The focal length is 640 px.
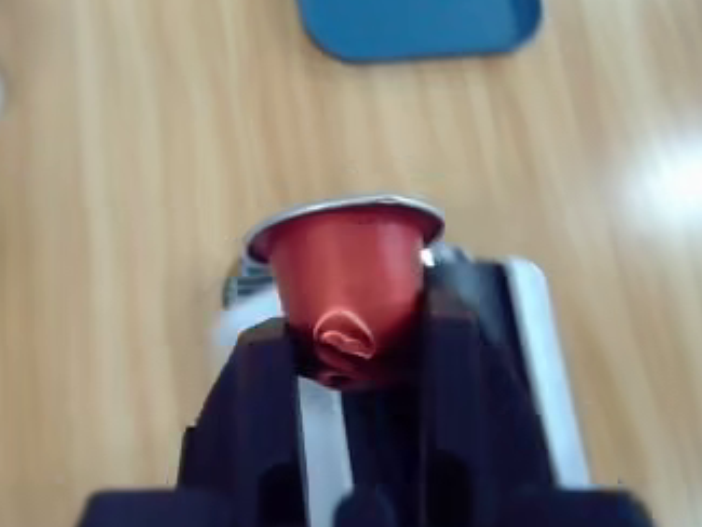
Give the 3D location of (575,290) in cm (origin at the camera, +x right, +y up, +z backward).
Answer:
(14.2, -1.7, -40.6)

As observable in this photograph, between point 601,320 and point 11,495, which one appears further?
point 601,320

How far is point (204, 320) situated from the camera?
1.172 ft

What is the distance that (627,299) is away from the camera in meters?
0.411

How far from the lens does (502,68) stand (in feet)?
1.456

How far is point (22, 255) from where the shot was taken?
1.146 feet

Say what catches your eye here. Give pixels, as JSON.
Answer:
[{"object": "red capsule", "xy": [346, 273]}]

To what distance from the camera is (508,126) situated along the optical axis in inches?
16.99

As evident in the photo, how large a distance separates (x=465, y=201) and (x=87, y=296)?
0.230 metres

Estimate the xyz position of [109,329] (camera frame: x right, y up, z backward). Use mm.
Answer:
(-130, -36, -346)

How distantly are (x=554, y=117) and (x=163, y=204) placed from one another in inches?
10.19

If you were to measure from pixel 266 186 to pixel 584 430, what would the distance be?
241 mm

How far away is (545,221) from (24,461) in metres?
0.331

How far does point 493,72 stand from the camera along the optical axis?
44.1 cm

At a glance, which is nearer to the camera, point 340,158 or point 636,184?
point 340,158

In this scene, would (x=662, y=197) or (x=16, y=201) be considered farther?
(x=662, y=197)

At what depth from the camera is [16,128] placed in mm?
370

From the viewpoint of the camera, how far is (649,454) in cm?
38.3
